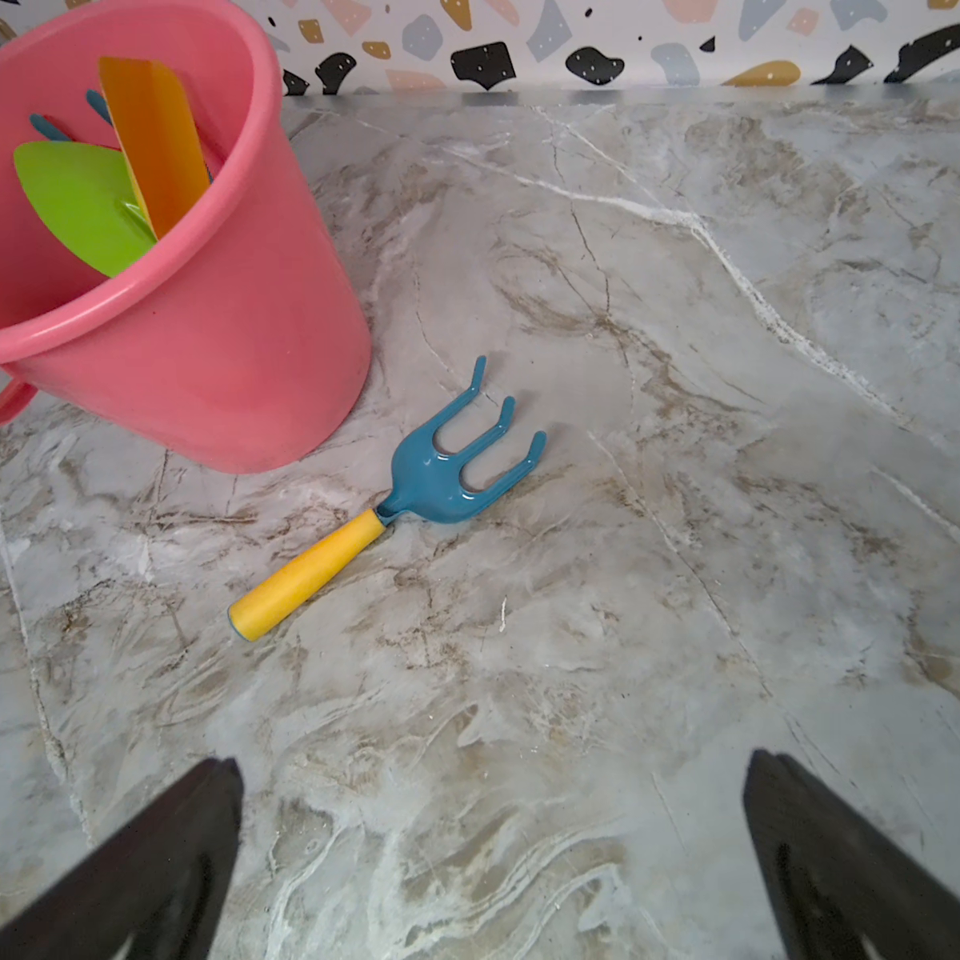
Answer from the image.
Determine whether the yellow shovel is within 20 in of the end-effector fingertips.
Answer: Yep
How far ahead, along the approach direction, is the green spade from the gripper fingers?
Answer: About 10.4 in
How much up-down offset separates the green spade from the TCP's approach line in the tool frame?
Answer: Up 3.2 in
